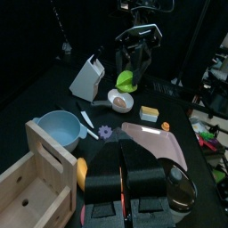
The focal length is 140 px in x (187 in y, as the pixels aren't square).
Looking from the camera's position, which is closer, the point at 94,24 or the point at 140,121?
the point at 140,121

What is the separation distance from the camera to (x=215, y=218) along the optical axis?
0.397m

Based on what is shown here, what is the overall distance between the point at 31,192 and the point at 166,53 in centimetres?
88.3

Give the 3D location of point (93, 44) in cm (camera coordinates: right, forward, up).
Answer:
(-13.7, 92.9, 35.5)

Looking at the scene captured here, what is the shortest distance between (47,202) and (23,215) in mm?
47

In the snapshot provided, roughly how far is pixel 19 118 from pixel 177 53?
2.920 feet

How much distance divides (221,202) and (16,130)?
2.229 feet

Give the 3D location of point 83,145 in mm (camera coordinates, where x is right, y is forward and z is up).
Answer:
(-105, 470, -77)

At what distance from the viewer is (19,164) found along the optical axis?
0.300 meters

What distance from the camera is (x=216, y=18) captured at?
76.5cm

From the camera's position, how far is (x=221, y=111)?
77.8cm

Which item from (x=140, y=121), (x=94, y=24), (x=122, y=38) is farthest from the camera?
(x=94, y=24)

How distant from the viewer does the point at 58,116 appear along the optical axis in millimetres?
456

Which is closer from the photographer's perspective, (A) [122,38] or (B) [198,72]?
(A) [122,38]

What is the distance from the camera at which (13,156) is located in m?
0.399

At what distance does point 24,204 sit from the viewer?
1.024 feet

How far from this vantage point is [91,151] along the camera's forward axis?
460 mm

